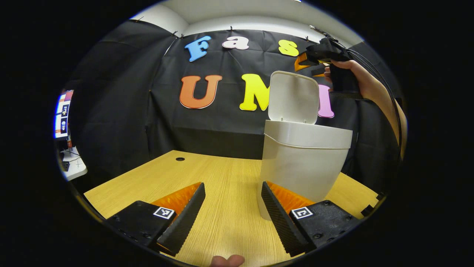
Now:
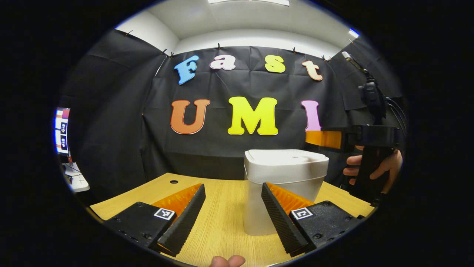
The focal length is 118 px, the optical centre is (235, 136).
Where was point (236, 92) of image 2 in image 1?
[249, 70]
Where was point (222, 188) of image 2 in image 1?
[232, 166]
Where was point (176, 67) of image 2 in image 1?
[187, 46]
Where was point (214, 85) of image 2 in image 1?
[226, 62]
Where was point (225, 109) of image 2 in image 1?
[238, 85]
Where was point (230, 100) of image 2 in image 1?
[243, 76]
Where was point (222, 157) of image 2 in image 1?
[233, 133]
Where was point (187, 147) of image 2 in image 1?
[196, 123]
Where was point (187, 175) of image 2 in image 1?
[195, 152]
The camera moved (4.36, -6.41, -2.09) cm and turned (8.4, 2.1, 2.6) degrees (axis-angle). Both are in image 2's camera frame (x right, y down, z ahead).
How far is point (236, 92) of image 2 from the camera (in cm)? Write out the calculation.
Same point in image 1: (249, 70)
Lens distortion: too large to triangulate
Depth ≈ 78.5 cm
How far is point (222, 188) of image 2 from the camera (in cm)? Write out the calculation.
Same point in image 1: (232, 166)
Lens distortion: too large to triangulate
Depth ≈ 58.7 cm
